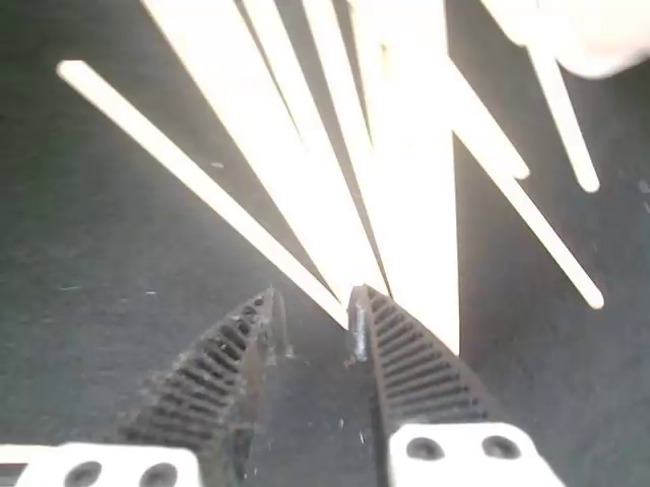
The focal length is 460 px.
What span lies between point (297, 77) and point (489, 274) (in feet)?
0.332

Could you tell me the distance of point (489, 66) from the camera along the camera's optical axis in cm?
15.6

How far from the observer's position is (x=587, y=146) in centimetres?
17.0

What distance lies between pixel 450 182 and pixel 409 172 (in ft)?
0.051

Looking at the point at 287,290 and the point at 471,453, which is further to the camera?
the point at 287,290

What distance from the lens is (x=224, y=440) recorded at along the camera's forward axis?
85 mm

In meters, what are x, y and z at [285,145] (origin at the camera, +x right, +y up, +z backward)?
(-0.011, 0.030, -0.152)

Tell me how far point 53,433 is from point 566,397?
0.203 meters

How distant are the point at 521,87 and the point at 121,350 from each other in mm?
165

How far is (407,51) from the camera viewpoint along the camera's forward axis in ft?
0.493

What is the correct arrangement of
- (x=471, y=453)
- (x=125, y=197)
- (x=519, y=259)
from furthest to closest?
1. (x=519, y=259)
2. (x=125, y=197)
3. (x=471, y=453)

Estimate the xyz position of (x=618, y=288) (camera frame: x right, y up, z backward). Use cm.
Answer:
(12.2, -2.1, -18.9)

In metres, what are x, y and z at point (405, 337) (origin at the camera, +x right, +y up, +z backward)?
(0.020, -0.023, -0.106)

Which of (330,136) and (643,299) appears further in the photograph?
(643,299)

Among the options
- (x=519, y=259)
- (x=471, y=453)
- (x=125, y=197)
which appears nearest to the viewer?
(x=471, y=453)

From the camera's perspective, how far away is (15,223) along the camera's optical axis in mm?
144

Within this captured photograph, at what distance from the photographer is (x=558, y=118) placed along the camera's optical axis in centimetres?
16.5

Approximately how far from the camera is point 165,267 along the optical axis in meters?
0.156

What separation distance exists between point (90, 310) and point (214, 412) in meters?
0.090

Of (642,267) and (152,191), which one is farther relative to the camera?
(642,267)

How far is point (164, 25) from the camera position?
0.138 metres

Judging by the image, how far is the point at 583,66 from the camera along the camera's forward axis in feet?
0.529

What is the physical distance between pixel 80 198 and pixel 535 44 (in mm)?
158
